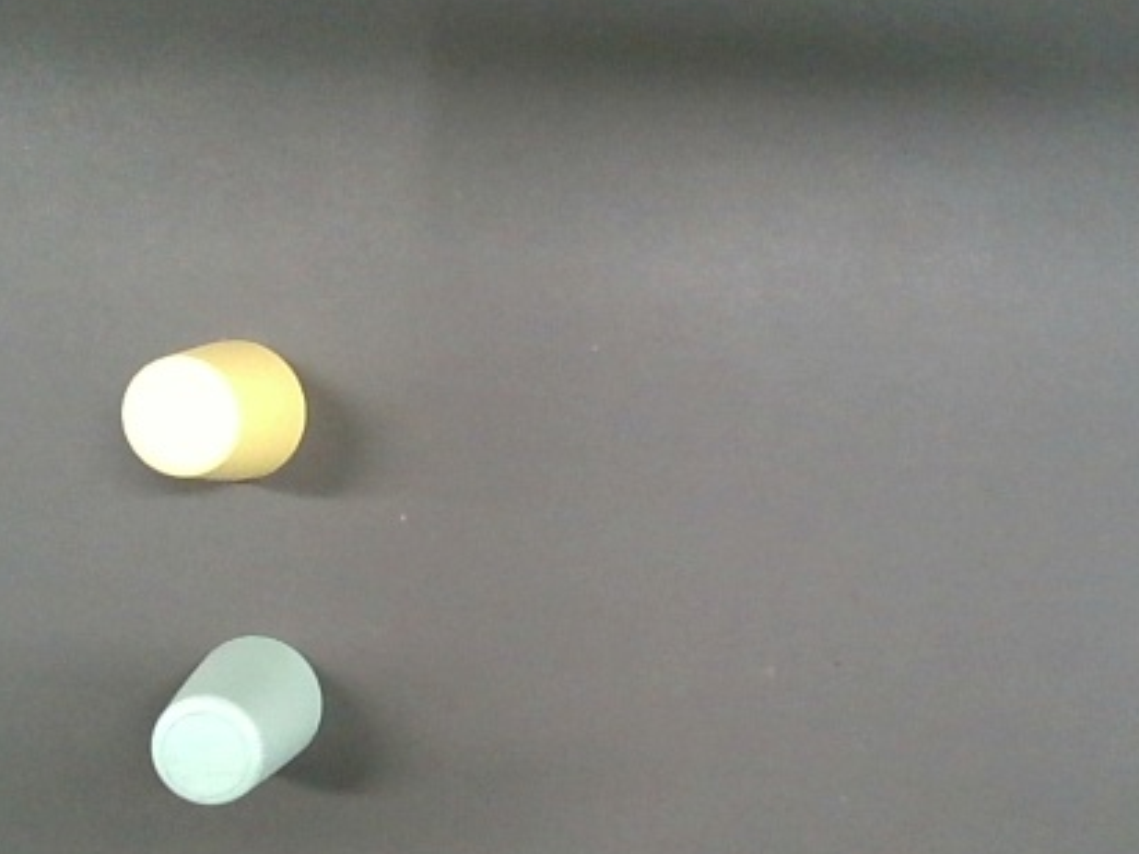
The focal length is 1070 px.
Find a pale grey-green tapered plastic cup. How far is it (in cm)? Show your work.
Position in the image: (244, 711)
Opposite edges: (191, 677), (281, 767)
Size in pixels = sqrt((281 - 191)^2 + (767 - 677)^2) = 127 px
Physical size: about 6.5 cm
Depth = focal length * physical size / size in pixels = 1070 * 6.5 / 127 = 54.8 cm
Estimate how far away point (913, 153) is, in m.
0.557
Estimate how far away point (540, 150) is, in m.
0.561
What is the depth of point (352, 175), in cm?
56.4
